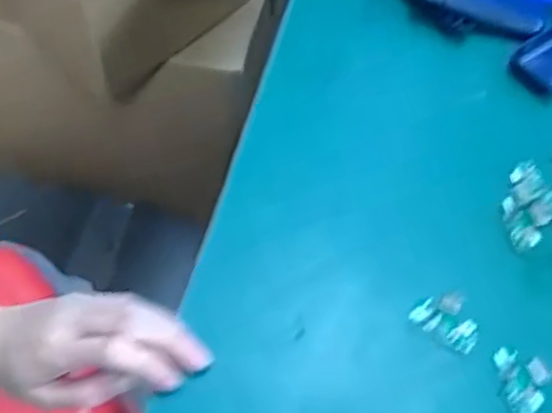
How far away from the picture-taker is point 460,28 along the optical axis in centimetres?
52.8

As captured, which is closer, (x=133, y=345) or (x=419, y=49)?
(x=133, y=345)

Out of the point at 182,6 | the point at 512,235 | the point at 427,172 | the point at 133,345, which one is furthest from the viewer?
the point at 182,6

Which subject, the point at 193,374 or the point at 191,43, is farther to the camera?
the point at 191,43

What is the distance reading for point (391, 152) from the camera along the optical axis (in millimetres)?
496

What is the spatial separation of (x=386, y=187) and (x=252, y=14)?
54.2 centimetres

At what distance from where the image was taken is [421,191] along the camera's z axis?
486 millimetres

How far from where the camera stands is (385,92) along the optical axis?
513mm

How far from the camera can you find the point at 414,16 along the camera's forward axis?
542 millimetres

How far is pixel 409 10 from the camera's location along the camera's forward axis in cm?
54.5

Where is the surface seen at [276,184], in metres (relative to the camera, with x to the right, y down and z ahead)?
(0.000, -0.016, 0.478)

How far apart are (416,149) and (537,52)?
0.403ft

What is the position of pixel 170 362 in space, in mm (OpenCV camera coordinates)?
(-61, 89, 369)

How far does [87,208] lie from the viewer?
4.207ft

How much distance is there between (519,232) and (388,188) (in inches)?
3.81

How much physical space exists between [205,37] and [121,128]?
20.7cm

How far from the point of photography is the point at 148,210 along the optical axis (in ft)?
4.196

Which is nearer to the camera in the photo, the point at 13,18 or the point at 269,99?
the point at 269,99

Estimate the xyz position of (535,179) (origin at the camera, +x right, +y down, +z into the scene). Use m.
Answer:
(0.176, -0.018, 0.458)

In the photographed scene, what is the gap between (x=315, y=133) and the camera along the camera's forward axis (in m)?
0.496

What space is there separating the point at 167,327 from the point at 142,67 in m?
0.569

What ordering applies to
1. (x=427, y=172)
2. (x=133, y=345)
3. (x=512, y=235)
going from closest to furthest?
1. (x=133, y=345)
2. (x=512, y=235)
3. (x=427, y=172)

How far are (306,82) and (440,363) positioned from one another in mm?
231
